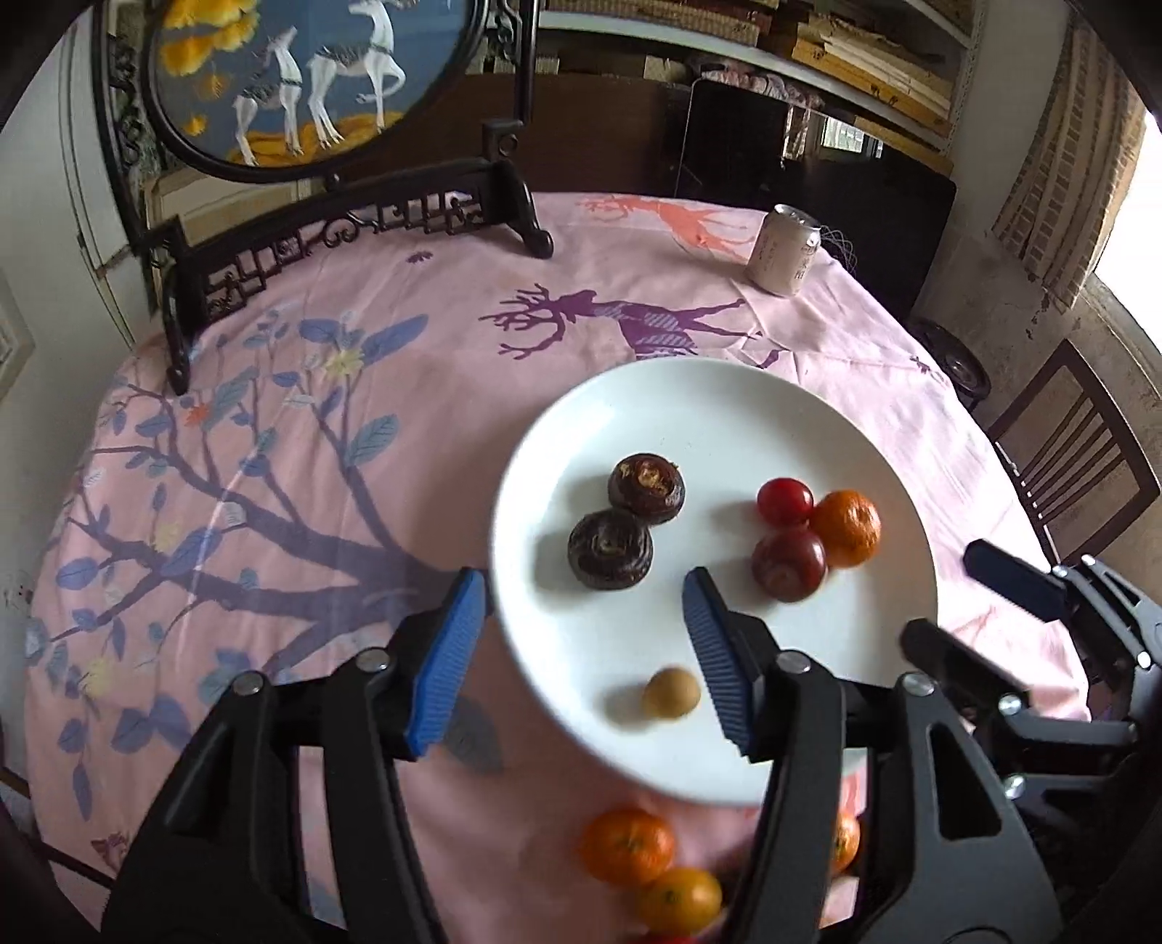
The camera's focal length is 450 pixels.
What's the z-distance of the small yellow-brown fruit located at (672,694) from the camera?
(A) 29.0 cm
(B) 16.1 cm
(B)
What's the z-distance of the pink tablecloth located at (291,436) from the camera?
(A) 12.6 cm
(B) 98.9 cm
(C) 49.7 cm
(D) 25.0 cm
(D)
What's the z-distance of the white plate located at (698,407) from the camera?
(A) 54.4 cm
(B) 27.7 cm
(B)
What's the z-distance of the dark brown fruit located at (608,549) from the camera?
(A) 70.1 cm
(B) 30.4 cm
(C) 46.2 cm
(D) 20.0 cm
(D)
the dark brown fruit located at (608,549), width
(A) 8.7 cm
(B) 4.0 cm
(B)
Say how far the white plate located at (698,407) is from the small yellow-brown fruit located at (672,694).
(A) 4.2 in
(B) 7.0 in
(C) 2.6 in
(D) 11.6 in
(B)
